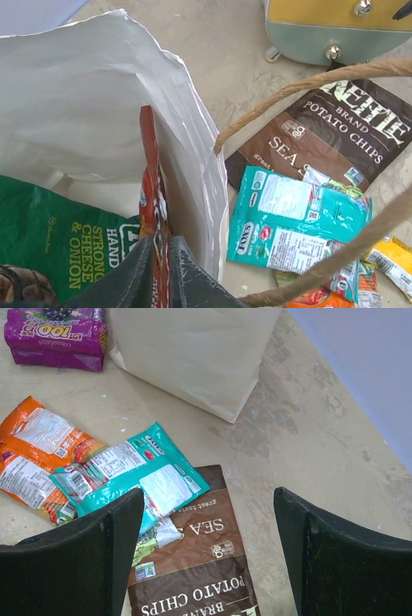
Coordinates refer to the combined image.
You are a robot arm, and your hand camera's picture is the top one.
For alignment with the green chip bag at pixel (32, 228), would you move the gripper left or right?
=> From what I can see, left.
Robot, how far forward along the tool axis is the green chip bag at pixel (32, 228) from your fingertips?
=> That'd be 11.8 centimeters.
